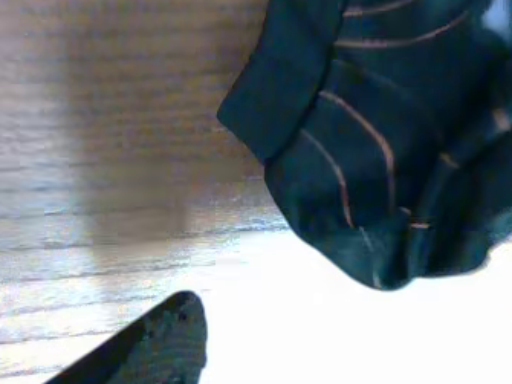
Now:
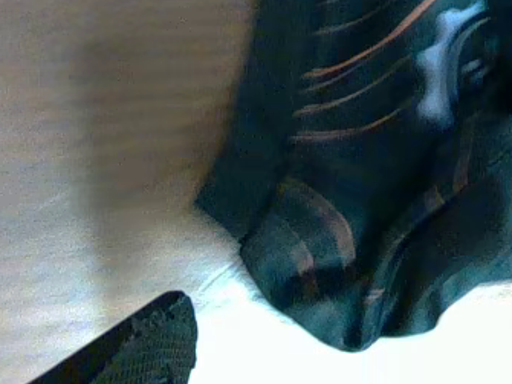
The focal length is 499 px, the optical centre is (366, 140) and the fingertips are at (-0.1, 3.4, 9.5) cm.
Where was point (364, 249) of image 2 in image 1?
[407, 178]
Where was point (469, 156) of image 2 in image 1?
out of view
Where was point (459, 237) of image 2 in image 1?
out of view
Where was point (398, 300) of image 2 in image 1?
[445, 236]
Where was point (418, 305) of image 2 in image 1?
[467, 241]
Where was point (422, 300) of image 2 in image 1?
[472, 237]
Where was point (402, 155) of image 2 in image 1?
[458, 72]
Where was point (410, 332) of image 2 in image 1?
[450, 272]
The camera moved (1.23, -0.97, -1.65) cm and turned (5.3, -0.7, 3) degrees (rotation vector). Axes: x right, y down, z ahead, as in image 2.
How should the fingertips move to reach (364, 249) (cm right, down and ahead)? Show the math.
In image 1: (407, 178)
Lens distortion: small
With the camera's turn undone = (407, 178) rotated by (-5.3, 0.7, -3) degrees = (417, 223)
Shift in x = 417 − 364 = 53 px
Pixels from centre = 417 − 366 = 51 px
Depth = (focal length × move right − pixels from centre × move ahead) / shift = (499 × 1.23 − 51 × (-1.65)) / 53 = (613.77 − (-84.15)) / 53 = 697.92 / 53 = 13.2 cm
Right of the camera = (x − centre x) × depth / focal length = (364 − 366) × 13.2 / 499 = -0.1 cm
Down from the camera = (y − centre y) × depth / focal length = (249 − 140) × 13.2 / 499 = 2.9 cm
Offset = (right, down, depth) − fingertips = (-0.1, 2.9, 13.2) − (-0.1, 3.4, 9.5) = (0.0, -0.5, 3.7) cm
Is that point where the fingertips would close? no
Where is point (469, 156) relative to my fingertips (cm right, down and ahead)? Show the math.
In image 1: out of view, so can't triangulate
Estimated depth ≈ 13.3 cm
Right of the camera = (x − centre x) × depth / focal length = (469 − 366) × 13.3 / 499 = 2.7 cm
Down from the camera = (y − centre y) × depth / focal length = (156 − 140) × 13.3 / 499 = 0.4 cm
Offset = (right, down, depth) − fingertips = (2.7, 0.4, 13.3) − (-0.1, 3.4, 9.5) = (2.8, -3.0, 3.8) cm
Is that point where the fingertips would close? no
